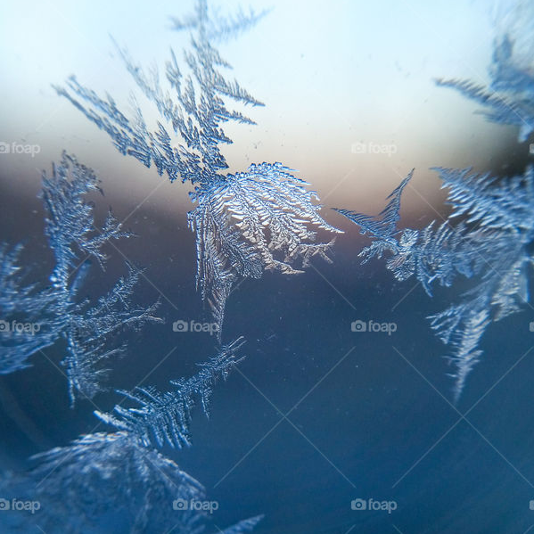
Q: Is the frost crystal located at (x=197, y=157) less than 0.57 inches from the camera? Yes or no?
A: no
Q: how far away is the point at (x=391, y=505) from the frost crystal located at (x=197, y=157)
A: approx. 0.7 inches
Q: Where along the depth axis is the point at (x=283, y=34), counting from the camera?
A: approx. 1.0 inches
